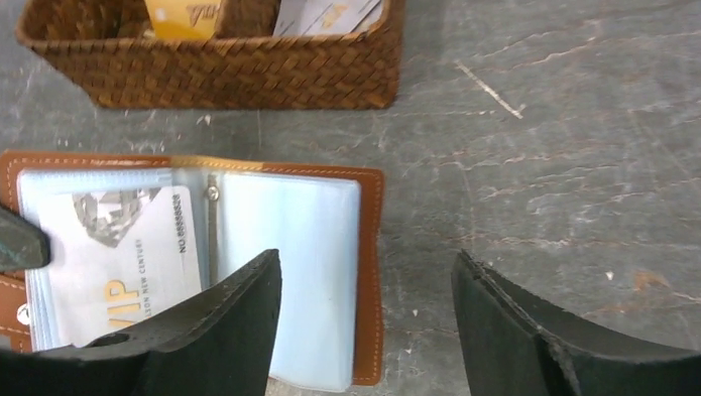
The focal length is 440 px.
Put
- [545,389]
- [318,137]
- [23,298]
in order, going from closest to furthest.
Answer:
[545,389] < [23,298] < [318,137]

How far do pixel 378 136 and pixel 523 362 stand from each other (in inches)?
10.10

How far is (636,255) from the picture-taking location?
261mm

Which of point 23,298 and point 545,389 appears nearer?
point 545,389

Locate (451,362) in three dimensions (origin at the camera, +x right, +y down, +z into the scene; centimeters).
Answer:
(6.2, 10.0, 25.9)

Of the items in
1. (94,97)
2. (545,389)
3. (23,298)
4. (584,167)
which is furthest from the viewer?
(94,97)

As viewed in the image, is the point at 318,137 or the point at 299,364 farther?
the point at 318,137

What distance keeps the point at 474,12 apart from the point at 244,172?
0.257 meters

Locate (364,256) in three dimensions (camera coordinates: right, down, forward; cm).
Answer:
(0.6, 2.4, 17.8)

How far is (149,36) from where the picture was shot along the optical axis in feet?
1.288

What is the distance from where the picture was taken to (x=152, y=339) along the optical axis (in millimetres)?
77

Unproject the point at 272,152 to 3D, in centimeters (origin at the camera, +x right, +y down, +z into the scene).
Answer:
(-5.8, -3.4, 33.4)

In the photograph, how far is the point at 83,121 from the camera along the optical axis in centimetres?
37.7

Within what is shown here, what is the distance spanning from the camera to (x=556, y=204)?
281 mm

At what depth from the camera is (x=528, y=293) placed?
0.330 ft

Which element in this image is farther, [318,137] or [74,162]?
[318,137]

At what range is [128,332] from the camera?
83mm

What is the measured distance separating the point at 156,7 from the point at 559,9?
0.323 meters

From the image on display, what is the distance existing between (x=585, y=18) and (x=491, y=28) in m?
0.071

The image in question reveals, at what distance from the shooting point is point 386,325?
0.898 ft

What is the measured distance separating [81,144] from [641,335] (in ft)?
1.413

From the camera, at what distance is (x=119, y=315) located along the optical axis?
6.92 inches

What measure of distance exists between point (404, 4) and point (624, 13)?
16.9 centimetres
